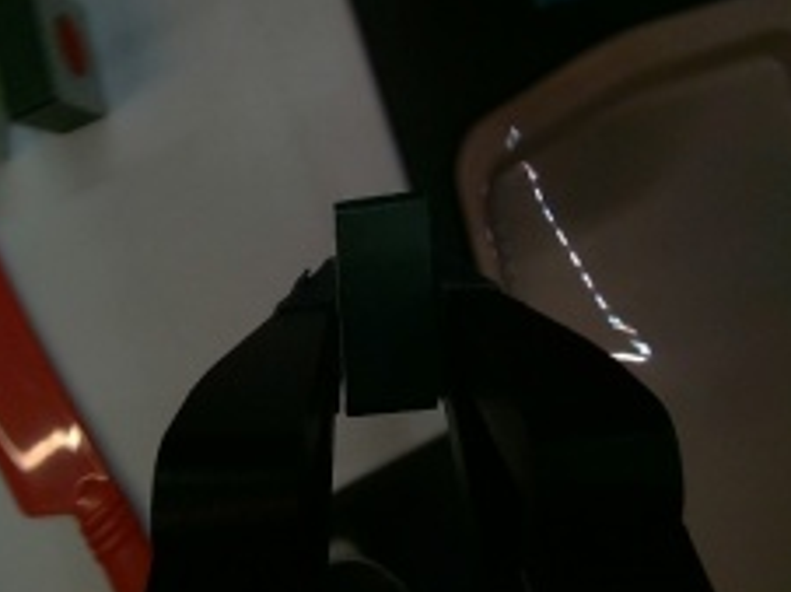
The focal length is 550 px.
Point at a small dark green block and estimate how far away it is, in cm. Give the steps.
Position in the image: (36, 36)
Endpoints: (0, 63), (88, 42)
Size in pixels = √((88 - 0)² + (63 - 42)²) = 90 px
Real size ≈ 3.5 cm
Distance = focal length × real size / size in pixels = 550 × 3.5 / 90 = 21.4 cm
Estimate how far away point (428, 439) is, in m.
0.221
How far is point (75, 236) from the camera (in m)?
0.230
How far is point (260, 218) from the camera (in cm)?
22.5
